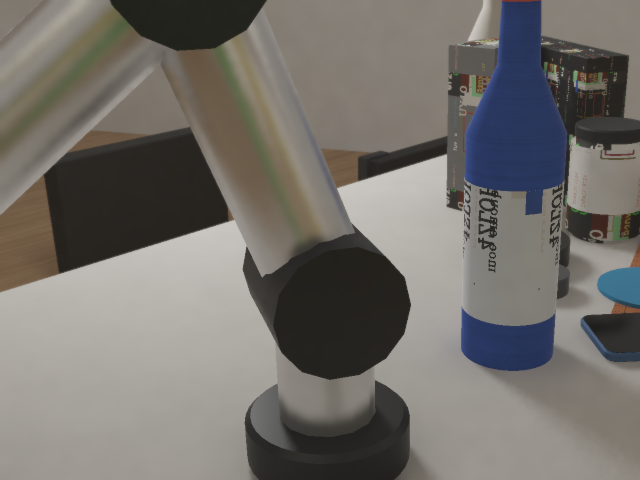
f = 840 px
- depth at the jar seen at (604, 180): 902 mm
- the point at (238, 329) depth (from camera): 763 mm
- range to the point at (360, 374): 528 mm
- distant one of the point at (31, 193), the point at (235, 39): the point at (31, 193)
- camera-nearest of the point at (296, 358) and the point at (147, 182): the point at (296, 358)
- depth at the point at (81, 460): 579 mm
